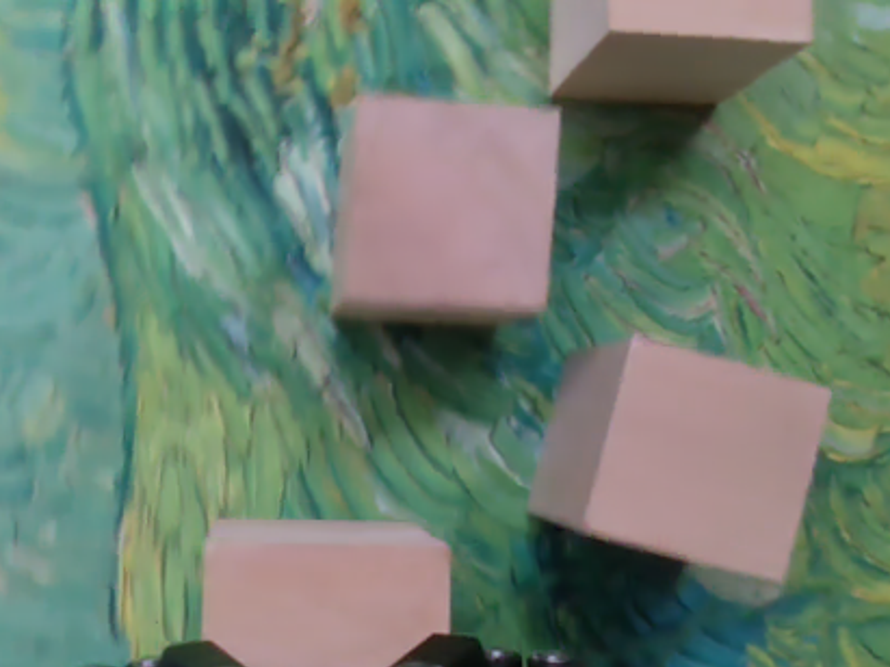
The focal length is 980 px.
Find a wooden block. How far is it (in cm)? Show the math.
Location: (642, 50)
Edge pixels: (551, 51), (795, 51)
Size in pixels = 795 − 551 = 244 px
Physical size ≈ 7.4 cm
Distance = focal length × physical size ÷ size in pixels = 980 × 7.4 ÷ 244 = 29.7 cm
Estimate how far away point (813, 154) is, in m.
0.34
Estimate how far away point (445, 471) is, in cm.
33.0
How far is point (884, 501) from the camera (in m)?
0.34
